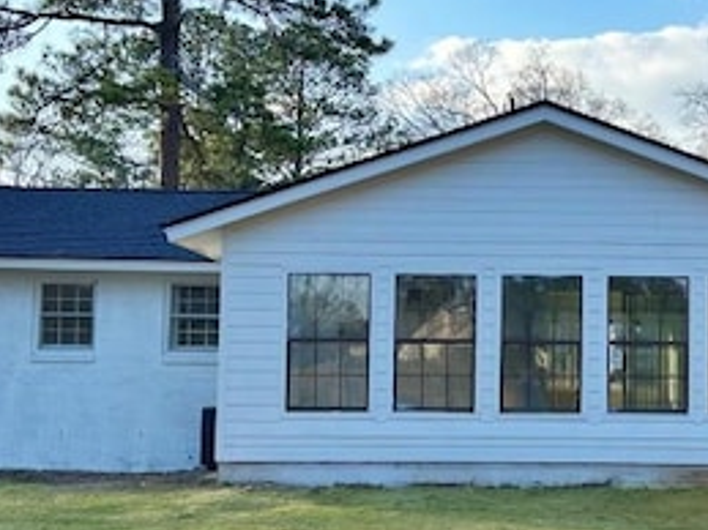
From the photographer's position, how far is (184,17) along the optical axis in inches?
946

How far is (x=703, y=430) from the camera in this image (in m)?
11.3

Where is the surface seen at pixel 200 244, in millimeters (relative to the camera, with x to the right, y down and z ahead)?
(-1707, -232, 13141)

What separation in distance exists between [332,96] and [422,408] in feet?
46.2

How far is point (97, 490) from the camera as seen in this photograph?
41.0ft

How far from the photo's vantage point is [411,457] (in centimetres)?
1187

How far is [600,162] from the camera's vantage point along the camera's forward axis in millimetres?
11721

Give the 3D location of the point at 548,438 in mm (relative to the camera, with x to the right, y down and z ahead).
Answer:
(2089, 1870, 11632)

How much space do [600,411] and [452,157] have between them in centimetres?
318

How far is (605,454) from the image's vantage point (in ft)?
37.8

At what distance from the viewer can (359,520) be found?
9998mm

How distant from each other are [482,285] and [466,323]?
17.9 inches

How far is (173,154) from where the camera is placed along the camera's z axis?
23753 mm

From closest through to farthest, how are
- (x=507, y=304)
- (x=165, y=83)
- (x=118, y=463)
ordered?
(x=507, y=304) → (x=118, y=463) → (x=165, y=83)

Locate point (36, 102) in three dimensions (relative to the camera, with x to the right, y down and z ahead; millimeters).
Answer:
(-6151, -3220, 23226)

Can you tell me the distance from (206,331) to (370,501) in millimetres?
4306

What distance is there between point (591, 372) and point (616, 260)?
1.24 meters

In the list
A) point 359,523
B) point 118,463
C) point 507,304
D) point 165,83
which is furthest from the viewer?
point 165,83

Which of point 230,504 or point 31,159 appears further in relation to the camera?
point 31,159

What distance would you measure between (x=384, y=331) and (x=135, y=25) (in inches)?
552

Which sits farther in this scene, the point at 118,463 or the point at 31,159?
the point at 31,159

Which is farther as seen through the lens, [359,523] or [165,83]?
[165,83]

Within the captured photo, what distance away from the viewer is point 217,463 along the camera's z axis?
1279cm
